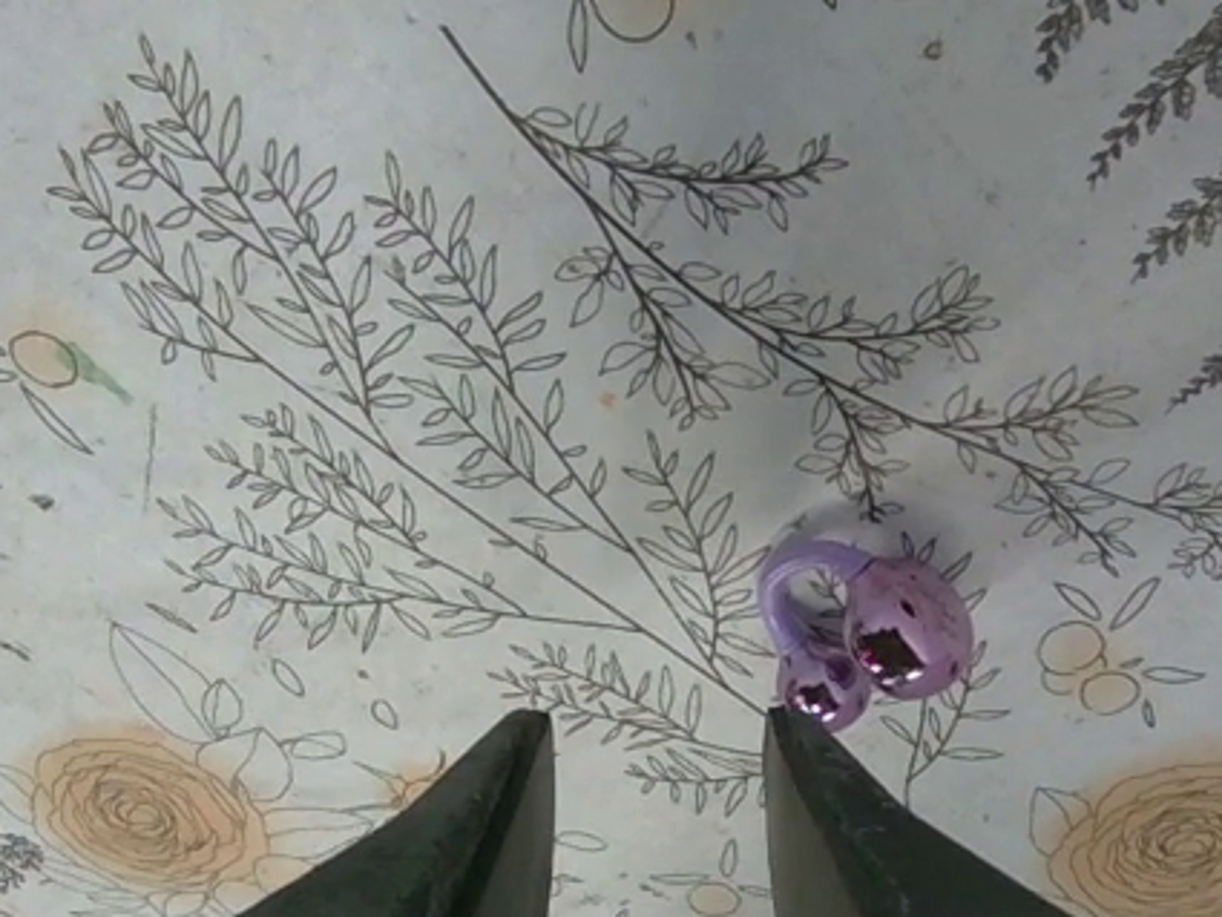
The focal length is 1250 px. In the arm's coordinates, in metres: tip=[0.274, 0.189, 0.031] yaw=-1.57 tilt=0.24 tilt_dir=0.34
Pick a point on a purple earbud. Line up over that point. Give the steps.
Purple earbud: pixel (910, 625)
Going straight down, the gripper lands at: (675, 591)
Error right in the image: about 0.031 m
Error up in the image: about 0.002 m
Image right, in the arm's axes = (cos(yaw), sin(yaw)) = (cos(-1.57), sin(-1.57)) = (0.001, -1.000)
Image up, in the arm's axes = (-sin(yaw), cos(yaw)) = (1.000, 0.001)
Move = error right * image right + error up * image up = 0.031 * (0.001, -1.000) + 0.002 * (1.000, 0.001) = (0.002, -0.031) m
Target = tip + move = (0.274, 0.189) + (0.002, -0.031) = (0.276, 0.158) m
Distance to move = sqrt(0.002^2 + (-0.031)^2) = 0.031 m
Lined up before the move (within 0.02 m)? 0.031 >= 0.02, so no
